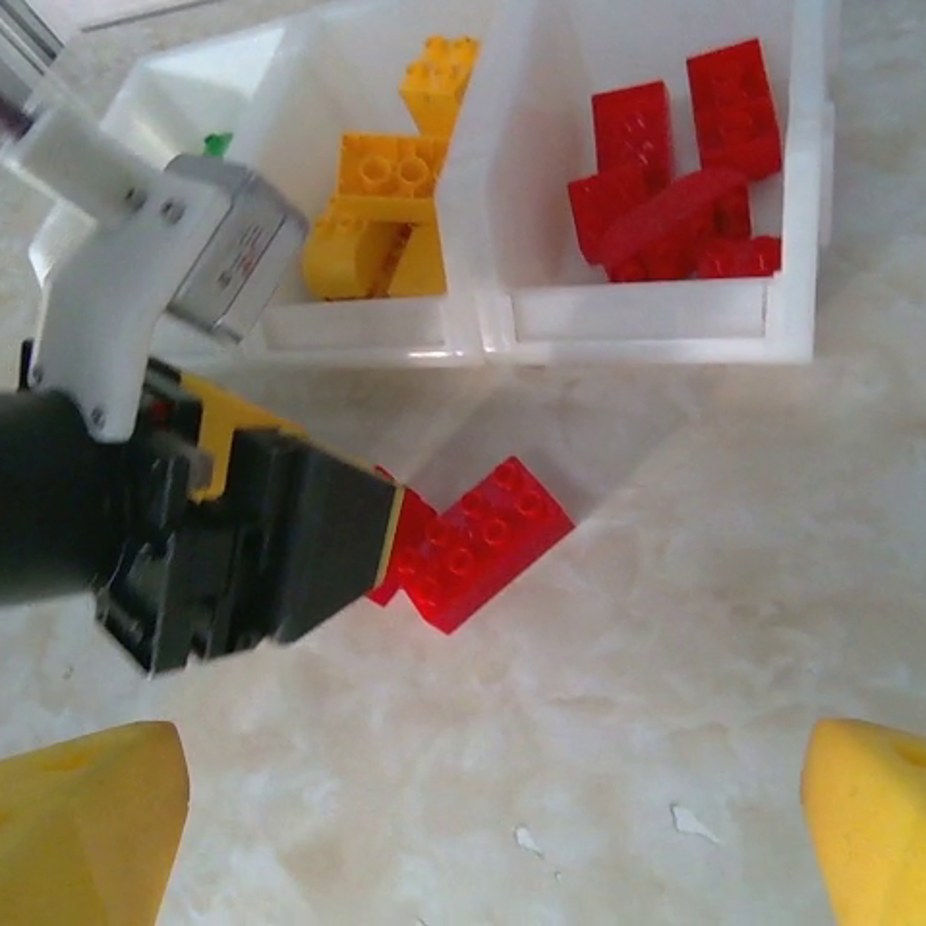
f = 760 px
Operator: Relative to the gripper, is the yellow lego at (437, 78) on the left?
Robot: yes
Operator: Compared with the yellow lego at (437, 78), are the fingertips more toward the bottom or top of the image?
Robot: The fingertips are nearer the bottom of the image than the yellow lego at (437, 78).
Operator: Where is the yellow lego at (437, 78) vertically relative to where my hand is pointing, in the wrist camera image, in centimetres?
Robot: That's 8.3cm up, gripper frame.
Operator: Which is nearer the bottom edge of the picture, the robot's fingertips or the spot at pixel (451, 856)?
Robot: The spot at pixel (451, 856) is nearer the bottom of the picture than the robot's fingertips.
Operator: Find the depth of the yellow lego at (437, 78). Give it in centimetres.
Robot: I'd estimate 31.5cm.
